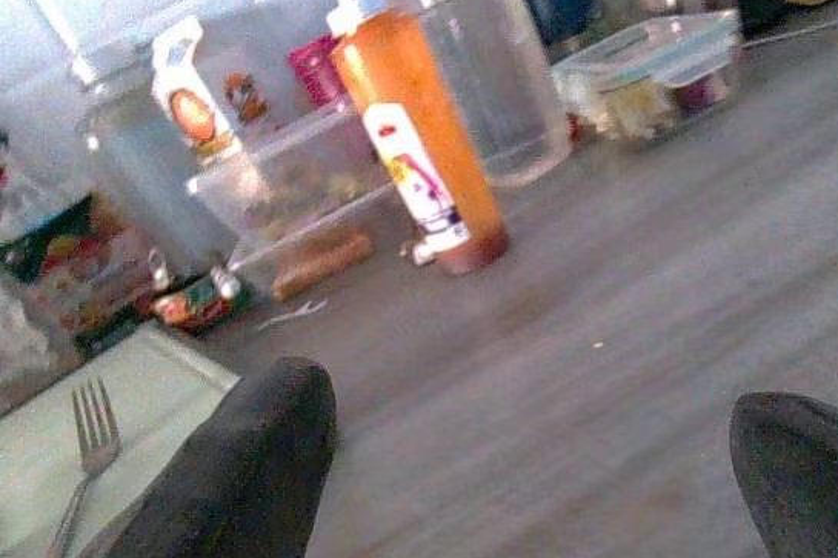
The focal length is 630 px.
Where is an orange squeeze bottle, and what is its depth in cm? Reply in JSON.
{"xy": [419, 139], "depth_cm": 36.8}
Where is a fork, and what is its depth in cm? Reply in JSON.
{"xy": [99, 452], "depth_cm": 35.5}
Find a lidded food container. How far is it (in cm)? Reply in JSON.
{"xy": [655, 63], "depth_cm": 43.5}
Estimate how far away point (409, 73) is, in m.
0.350
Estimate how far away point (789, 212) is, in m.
0.292
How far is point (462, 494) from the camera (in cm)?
22.6
